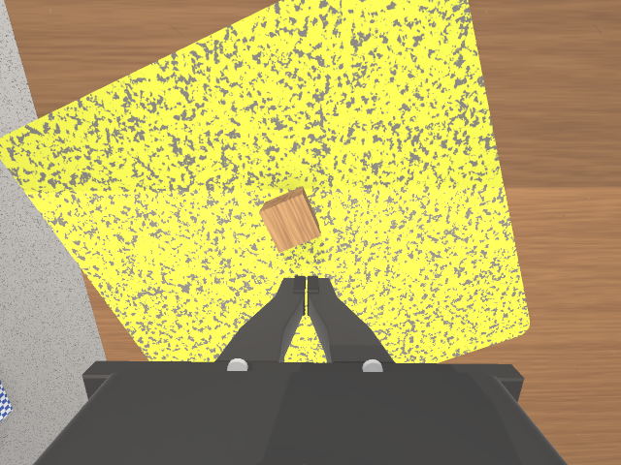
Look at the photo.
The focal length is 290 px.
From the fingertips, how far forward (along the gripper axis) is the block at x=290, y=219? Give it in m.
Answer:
Roughly 0.097 m ahead of the tips.
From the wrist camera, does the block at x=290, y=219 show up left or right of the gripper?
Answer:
The answer is left.
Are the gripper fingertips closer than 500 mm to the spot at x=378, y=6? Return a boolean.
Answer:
True
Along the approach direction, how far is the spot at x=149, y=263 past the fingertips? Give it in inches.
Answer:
Looks like 5.3 in.
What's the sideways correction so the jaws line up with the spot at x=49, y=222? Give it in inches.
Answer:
Roughly 9.2 in left.
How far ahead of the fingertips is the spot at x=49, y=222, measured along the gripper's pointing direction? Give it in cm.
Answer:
Something like 13.1 cm.
